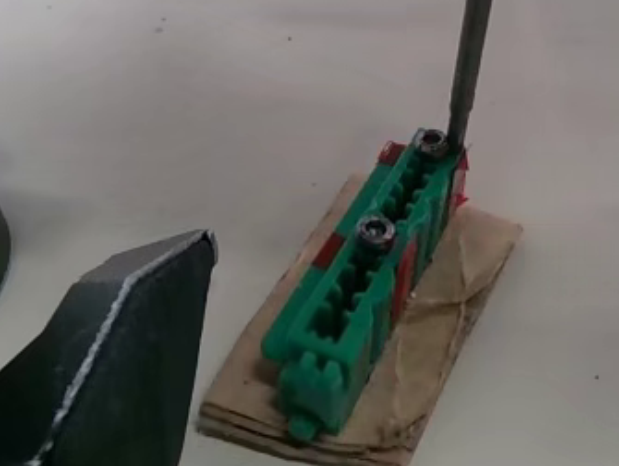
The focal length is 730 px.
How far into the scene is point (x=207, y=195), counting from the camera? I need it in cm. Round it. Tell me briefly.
Depth: 13 cm.
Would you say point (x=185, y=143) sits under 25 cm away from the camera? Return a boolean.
True
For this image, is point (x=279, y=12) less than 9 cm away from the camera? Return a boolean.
False
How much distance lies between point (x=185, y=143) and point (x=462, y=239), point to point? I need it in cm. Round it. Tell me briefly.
Looks like 6 cm.
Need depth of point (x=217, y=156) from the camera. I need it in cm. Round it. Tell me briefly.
The depth is 14 cm.
